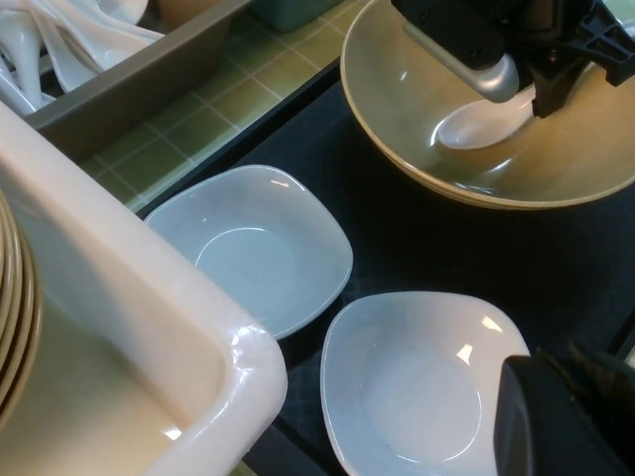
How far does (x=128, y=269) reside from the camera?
11.20 inches

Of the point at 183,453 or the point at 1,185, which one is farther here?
the point at 1,185

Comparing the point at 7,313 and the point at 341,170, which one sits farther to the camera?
the point at 341,170

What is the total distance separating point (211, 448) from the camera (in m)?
0.244

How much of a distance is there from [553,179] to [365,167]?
133mm

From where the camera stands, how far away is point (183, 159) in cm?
49.3

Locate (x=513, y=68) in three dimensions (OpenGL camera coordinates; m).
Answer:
(0.110, 0.096, -0.370)

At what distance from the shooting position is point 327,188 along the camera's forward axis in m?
0.477

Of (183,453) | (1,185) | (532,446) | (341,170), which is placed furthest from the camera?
(341,170)

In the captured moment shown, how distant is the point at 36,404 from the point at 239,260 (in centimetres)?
15.0

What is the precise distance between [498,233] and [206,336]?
26.3 centimetres

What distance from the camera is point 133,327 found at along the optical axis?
0.333 meters

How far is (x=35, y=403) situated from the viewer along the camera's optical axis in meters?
0.383

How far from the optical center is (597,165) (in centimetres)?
44.0

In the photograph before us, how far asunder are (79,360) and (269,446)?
0.131m

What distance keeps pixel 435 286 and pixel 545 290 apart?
7.3 centimetres

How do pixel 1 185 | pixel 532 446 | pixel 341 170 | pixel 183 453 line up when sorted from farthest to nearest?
pixel 341 170 > pixel 1 185 > pixel 183 453 > pixel 532 446

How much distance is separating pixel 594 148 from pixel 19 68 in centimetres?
42.4

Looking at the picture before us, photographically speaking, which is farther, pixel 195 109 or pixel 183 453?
pixel 195 109

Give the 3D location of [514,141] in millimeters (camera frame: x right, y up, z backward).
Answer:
(151, 74, -501)

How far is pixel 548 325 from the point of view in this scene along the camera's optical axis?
42.3 cm

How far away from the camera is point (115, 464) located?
1.196ft

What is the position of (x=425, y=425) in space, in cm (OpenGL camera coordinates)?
(6.3, -10.9, -38.0)
